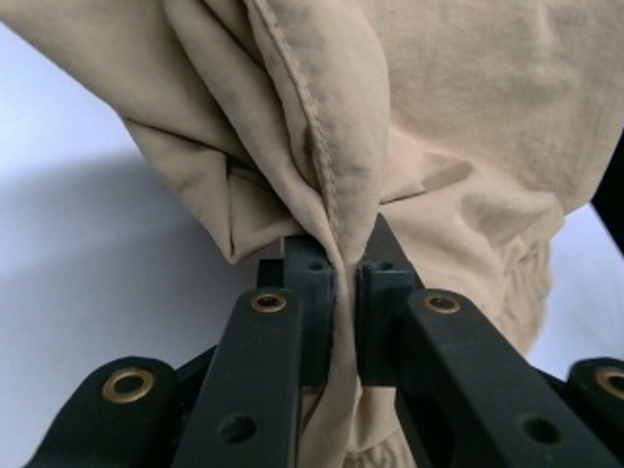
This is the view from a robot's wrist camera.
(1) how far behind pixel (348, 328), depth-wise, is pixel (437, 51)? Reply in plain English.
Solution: Along the viewing axis, pixel (437, 51) lies beyond pixel (348, 328) by 78 mm.
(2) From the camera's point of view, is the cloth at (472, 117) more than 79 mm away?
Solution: yes
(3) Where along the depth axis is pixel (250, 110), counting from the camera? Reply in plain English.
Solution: The camera's distance to pixel (250, 110) comes out to 90 mm.
